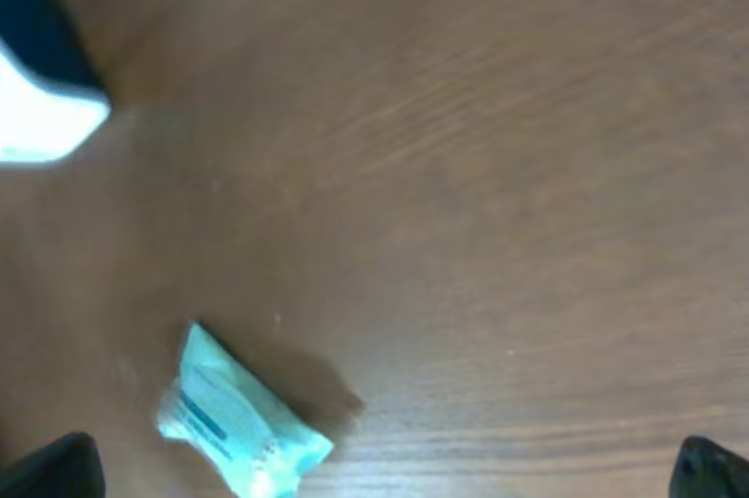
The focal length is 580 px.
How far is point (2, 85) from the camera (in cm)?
33.5
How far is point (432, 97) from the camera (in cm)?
27.6
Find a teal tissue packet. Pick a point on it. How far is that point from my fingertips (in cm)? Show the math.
Where the fingertips would meet: pixel (382, 465), depth ≈ 9.5 cm
Teal tissue packet: pixel (223, 414), depth ≈ 36.4 cm
Ahead = object depth - fingertip depth = 36.4 - 9.5 = 26.9 cm
Right of the fingertips ≈ -10.0 cm
Down from the fingertips ≈ 6.7 cm
Straight-line distance = √(ahead² + right² + down²) = √(26.9² + (-10.0)² + 6.7²) = 29.5 cm
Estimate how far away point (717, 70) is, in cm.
21.7
